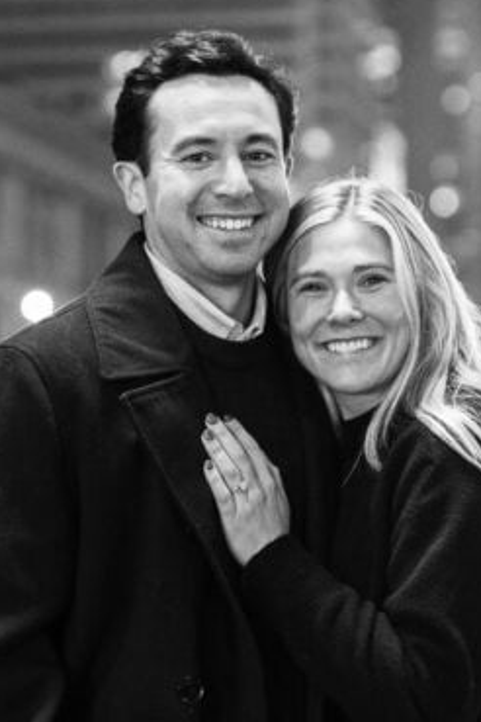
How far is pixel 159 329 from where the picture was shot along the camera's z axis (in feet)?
12.5

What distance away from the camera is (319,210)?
13.0ft

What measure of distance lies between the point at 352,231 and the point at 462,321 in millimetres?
275

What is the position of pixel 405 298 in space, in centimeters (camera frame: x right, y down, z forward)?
(31, -12, 384)

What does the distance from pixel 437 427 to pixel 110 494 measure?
60cm

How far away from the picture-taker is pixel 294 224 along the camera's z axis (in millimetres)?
4031

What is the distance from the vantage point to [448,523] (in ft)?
11.9

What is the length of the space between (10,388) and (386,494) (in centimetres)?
72

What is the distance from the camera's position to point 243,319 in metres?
3.97

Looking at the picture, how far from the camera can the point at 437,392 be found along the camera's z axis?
12.4 feet

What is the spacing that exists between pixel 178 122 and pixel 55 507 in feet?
2.64

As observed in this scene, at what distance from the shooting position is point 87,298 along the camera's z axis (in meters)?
3.81

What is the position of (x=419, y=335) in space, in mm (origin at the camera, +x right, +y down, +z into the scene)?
(340, -49, 3848)

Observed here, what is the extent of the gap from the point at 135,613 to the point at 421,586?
1.67ft

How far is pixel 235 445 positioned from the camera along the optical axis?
144 inches

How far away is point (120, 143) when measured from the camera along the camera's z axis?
4.02 m

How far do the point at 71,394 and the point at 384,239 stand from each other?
70 cm

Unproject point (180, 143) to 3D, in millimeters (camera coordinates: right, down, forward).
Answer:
(-115, -417, 3867)
